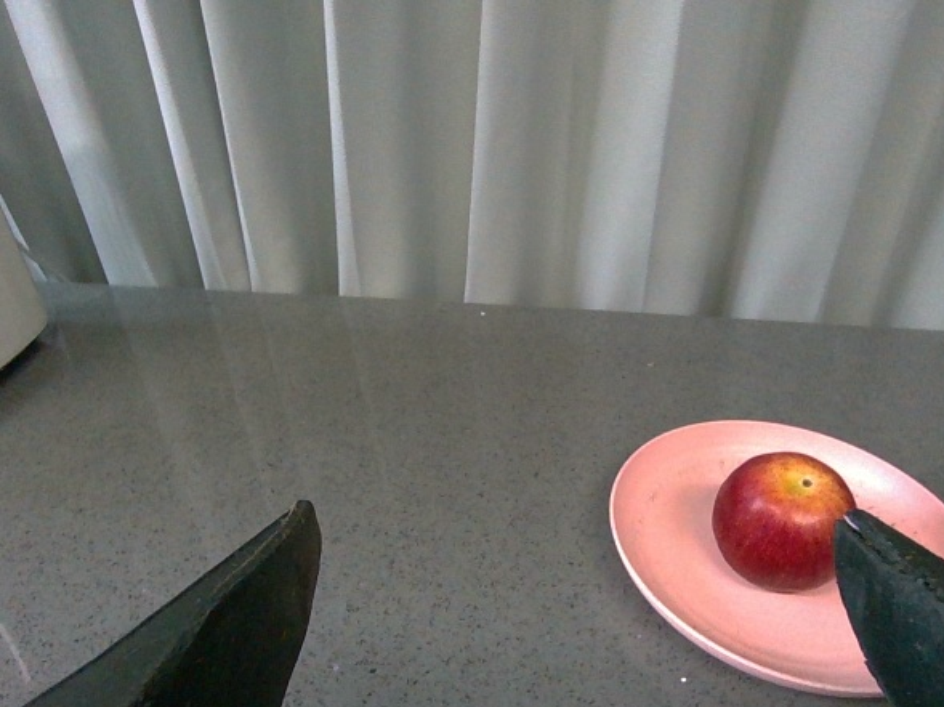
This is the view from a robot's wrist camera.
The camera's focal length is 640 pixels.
Suppose a check flags an error unless the apple sits left of the gripper from the camera's view. Would the check pass?
no
From the camera's view, if a tape measure were pulled out from the gripper to reach the apple, which way would it extend, left or right?
right
